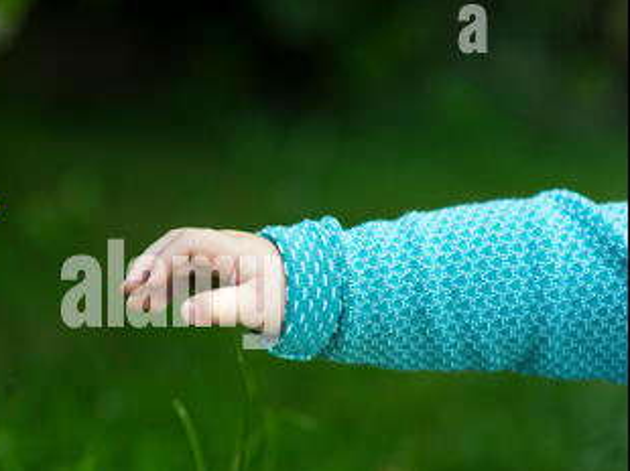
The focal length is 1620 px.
* **depth to the patterned sleeve cuff:** 33.1 inches
* **real length of the patterned sleeve cuff:** 2.8 inches
